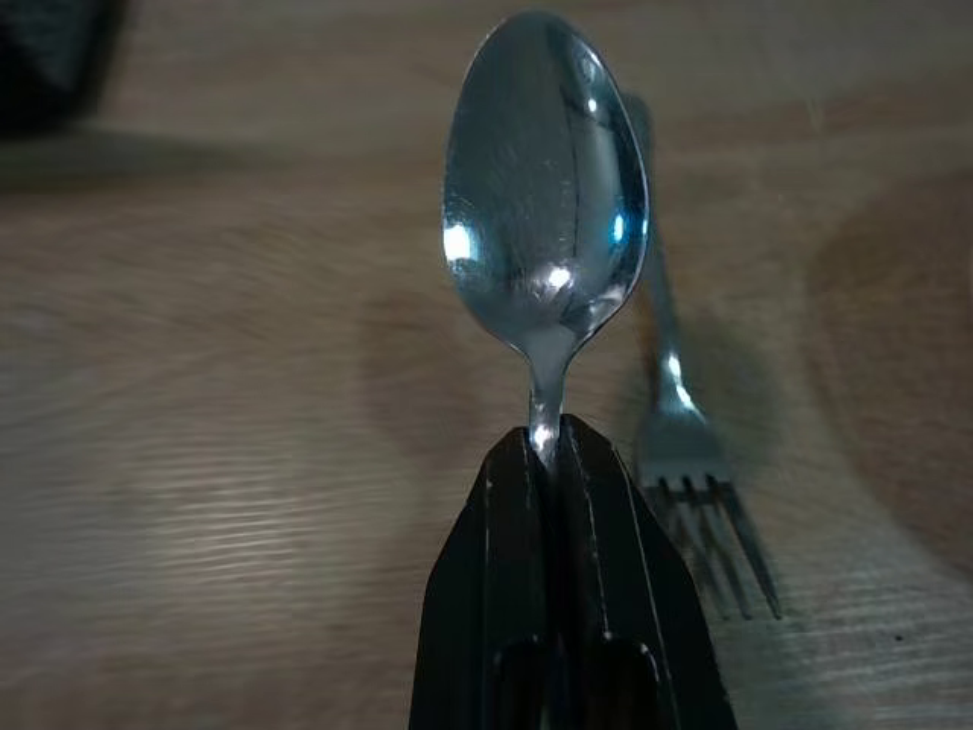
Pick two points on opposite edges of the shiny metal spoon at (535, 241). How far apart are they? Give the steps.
Actual size: about 3.9 cm
Opposite edges: (444, 241), (646, 241)
Apparent size = 646 - 444 = 202 px
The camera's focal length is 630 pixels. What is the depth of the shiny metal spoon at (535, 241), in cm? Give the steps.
Distance from the camera = focal length * actual size / apparent size = 630 * 3.9 / 202 = 12.2 cm
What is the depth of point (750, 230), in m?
0.20
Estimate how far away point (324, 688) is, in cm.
15.6
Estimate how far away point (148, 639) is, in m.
0.16
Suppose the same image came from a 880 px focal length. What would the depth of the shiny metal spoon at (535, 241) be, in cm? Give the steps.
Distance from the camera = focal length * actual size / apparent size = 880 * 3.9 / 202 = 17.0 cm
